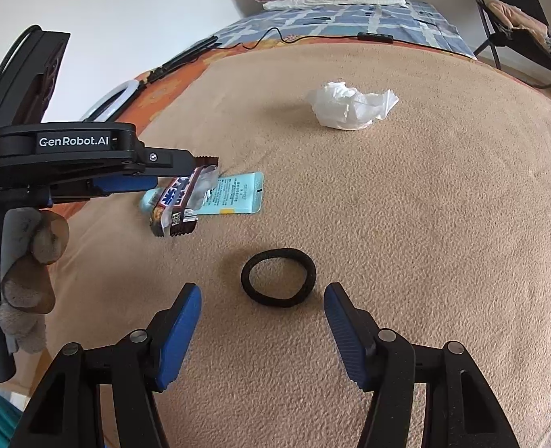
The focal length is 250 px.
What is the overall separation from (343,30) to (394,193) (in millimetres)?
561

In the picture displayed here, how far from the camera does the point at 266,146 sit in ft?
0.674

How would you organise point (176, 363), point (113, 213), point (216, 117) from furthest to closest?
1. point (216, 117)
2. point (113, 213)
3. point (176, 363)

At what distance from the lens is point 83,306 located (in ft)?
0.534

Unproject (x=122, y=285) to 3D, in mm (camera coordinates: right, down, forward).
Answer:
(-119, 49, 164)

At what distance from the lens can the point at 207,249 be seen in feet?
0.533

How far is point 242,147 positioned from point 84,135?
5.80 inches

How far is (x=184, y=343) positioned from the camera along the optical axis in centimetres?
8.4

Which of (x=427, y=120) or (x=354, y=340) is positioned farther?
(x=427, y=120)

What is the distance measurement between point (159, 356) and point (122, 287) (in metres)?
0.128

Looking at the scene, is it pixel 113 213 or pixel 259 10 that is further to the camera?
pixel 259 10

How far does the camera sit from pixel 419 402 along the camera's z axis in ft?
0.272

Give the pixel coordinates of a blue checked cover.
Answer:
[328,21]

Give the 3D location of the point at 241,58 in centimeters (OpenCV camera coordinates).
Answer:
(-5.4, -28.2, 35.4)

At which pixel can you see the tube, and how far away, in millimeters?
[234,194], 179 millimeters

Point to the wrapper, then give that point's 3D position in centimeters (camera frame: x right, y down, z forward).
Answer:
(177, 205), at (-6.9, -1.3, 16.4)

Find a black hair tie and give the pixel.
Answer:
(277, 277)

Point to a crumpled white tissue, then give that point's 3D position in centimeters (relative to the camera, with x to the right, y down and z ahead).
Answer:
(350, 106), at (5.7, -8.7, 16.4)

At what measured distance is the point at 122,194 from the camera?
0.743 feet

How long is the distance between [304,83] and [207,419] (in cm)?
32.0

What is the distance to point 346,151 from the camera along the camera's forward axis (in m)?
0.181

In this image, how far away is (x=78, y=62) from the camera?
0.449 metres
